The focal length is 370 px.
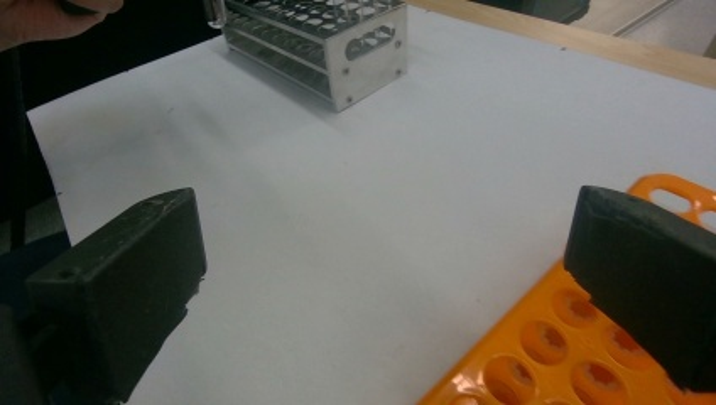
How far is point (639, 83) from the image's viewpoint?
1.120ft

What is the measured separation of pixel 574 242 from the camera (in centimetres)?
8.3

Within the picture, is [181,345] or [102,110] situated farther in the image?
[102,110]

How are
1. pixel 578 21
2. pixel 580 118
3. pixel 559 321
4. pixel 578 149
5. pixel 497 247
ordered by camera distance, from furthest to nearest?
pixel 578 21, pixel 580 118, pixel 578 149, pixel 497 247, pixel 559 321

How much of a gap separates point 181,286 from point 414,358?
154 millimetres

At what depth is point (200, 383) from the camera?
0.666 feet

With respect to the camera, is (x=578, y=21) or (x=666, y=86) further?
(x=578, y=21)

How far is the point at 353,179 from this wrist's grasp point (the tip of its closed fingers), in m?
0.189

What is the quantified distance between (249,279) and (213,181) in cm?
11.4

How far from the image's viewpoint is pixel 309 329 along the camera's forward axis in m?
0.217

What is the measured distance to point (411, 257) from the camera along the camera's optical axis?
0.243 meters

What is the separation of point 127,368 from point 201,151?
1.045ft

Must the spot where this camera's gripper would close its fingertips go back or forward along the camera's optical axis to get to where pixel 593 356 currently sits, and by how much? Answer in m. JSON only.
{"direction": "forward", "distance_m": 0.031}

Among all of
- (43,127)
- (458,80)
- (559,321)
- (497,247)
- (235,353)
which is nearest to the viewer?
(559,321)

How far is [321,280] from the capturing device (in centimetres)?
23.8

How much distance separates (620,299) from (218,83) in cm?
45.4

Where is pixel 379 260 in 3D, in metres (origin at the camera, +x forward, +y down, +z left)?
(0.244, 0.039, -0.014)

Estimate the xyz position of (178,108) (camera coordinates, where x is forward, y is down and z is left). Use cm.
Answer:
(41.0, -10.5, 20.1)

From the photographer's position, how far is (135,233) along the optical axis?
2.57 inches

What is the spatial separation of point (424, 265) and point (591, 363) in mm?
109

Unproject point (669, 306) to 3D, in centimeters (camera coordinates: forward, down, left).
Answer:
(6.4, 1.8, -5.5)

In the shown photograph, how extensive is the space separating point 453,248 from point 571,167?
0.396ft

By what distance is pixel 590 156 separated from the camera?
28.6 centimetres

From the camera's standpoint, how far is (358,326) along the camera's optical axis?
214 mm

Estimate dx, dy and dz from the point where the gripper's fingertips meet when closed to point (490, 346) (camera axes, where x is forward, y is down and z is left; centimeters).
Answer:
(3.8, 5.3, -4.6)

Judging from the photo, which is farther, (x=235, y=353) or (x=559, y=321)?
(x=235, y=353)

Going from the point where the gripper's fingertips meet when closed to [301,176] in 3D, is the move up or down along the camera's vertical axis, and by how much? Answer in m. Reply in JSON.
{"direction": "up", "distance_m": 0.028}
